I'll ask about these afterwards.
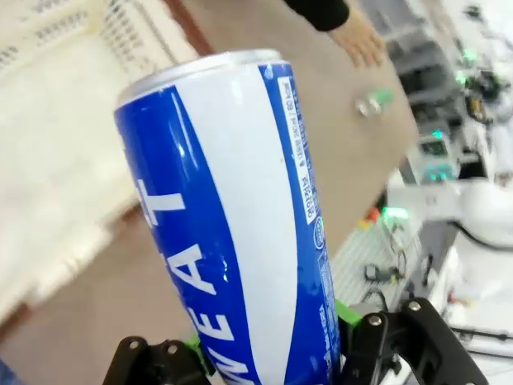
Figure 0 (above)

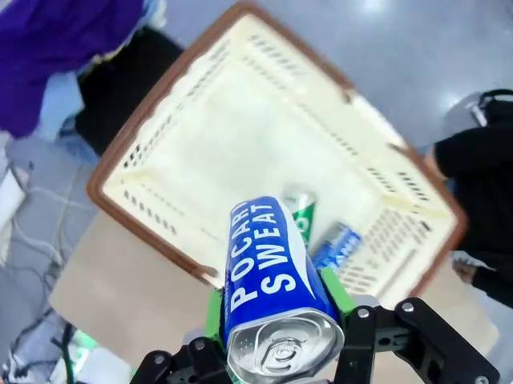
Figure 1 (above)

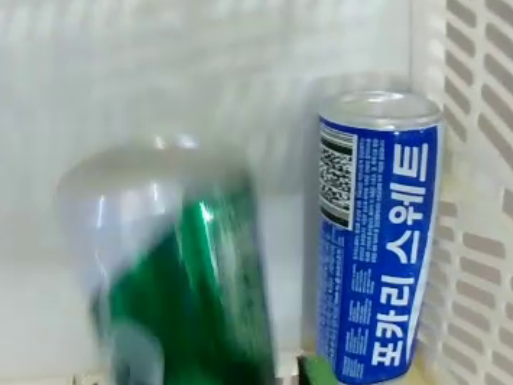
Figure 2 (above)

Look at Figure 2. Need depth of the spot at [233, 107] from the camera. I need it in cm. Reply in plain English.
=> The spot at [233, 107] has a depth from the camera of 22.7 cm.
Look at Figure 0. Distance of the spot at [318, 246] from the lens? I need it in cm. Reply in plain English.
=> The range from the camera to the spot at [318, 246] is 9.2 cm.
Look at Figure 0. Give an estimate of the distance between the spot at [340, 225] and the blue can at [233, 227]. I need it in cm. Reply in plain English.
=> The direct distance between the spot at [340, 225] and the blue can at [233, 227] works out to 64.4 cm.
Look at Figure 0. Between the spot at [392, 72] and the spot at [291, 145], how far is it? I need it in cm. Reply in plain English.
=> As the crow flies, the spot at [291, 145] to the spot at [392, 72] is 109.8 cm.
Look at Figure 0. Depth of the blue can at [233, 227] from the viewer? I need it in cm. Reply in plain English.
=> The blue can at [233, 227] is at a depth of 8.0 cm.
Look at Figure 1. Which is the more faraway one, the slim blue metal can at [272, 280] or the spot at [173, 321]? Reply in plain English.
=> In terms of distance to the camera, between the slim blue metal can at [272, 280] and the spot at [173, 321] the larger belongs to the spot at [173, 321].
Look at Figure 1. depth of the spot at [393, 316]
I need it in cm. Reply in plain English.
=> The distance between the lens and the spot at [393, 316] is 11.2 cm.
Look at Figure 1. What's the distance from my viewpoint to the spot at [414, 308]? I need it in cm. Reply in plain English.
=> Relative to the camera, the spot at [414, 308] sits at a depth of 11.0 cm.
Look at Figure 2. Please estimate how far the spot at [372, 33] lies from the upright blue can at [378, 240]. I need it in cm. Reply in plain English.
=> In the real scene, the spot at [372, 33] and the upright blue can at [378, 240] are separated by 9.2 cm, point to point.
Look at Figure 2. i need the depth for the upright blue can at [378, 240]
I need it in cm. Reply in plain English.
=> The image puts the upright blue can at [378, 240] at a depth of 22.2 cm.
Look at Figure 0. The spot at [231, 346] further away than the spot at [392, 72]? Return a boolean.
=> False
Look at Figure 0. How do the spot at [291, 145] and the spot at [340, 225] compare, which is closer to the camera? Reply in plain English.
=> The spot at [291, 145] and the spot at [340, 225] differ in depth, and the closer of them is the spot at [291, 145].
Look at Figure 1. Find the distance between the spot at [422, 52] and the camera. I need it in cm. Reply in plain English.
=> The spot at [422, 52] lies at roughly 115.6 cm from the camera.
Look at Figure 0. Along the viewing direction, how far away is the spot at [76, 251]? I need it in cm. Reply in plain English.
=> The image puts the spot at [76, 251] at a depth of 32.9 cm.
